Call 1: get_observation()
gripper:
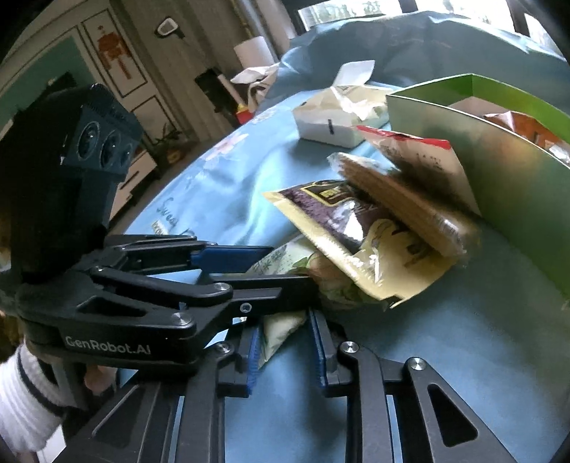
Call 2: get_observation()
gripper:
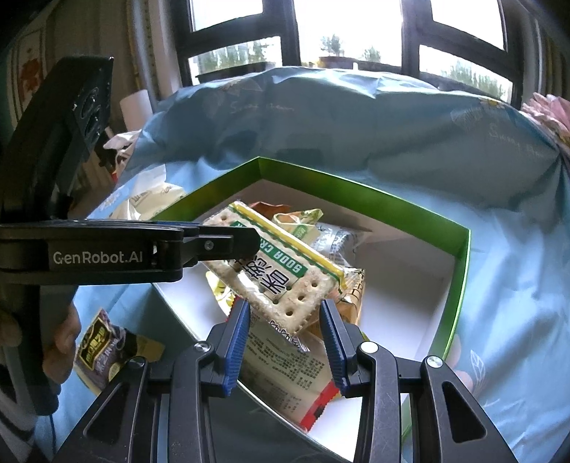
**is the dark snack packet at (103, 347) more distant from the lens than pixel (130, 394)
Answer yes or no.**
yes

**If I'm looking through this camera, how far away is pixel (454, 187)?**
Its depth is about 319 millimeters.

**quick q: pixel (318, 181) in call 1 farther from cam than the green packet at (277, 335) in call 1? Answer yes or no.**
yes

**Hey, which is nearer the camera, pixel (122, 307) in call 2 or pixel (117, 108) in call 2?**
Pixel (122, 307) in call 2, it seems.

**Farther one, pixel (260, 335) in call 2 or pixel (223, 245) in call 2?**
Pixel (260, 335) in call 2.

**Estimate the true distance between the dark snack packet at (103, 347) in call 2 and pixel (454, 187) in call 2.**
552 millimeters or so.

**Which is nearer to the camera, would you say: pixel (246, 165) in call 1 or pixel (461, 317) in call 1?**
Pixel (461, 317) in call 1, it seems.

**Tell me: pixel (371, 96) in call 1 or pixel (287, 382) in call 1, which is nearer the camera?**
Pixel (287, 382) in call 1 is the nearer one.

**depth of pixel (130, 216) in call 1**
Pixel (130, 216) in call 1 sits about 1570 millimeters away.

